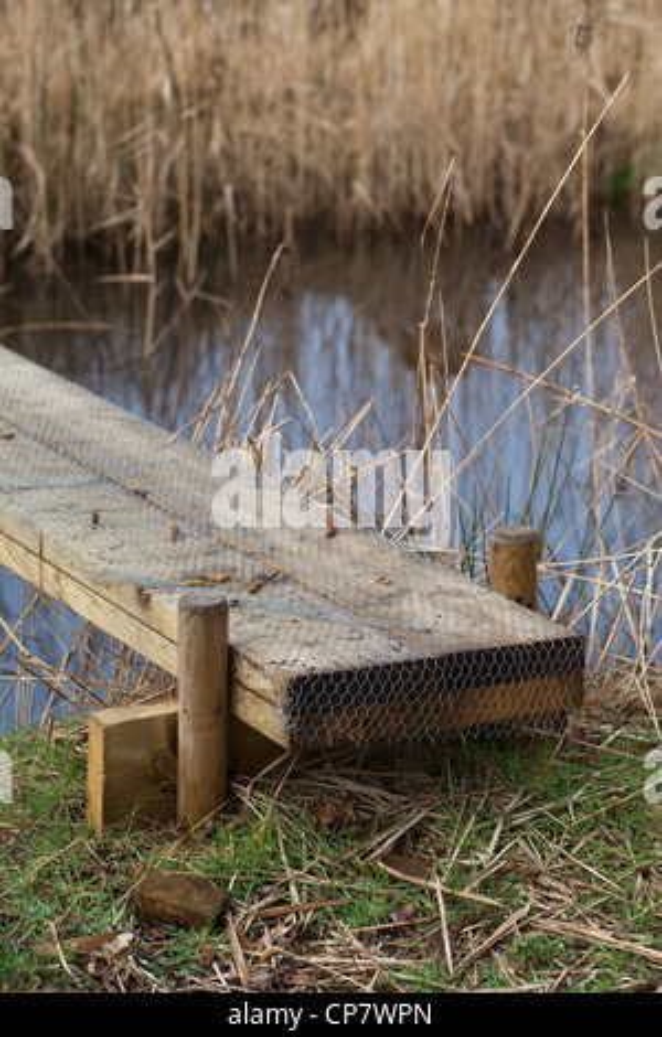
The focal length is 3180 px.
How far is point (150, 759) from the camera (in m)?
4.602
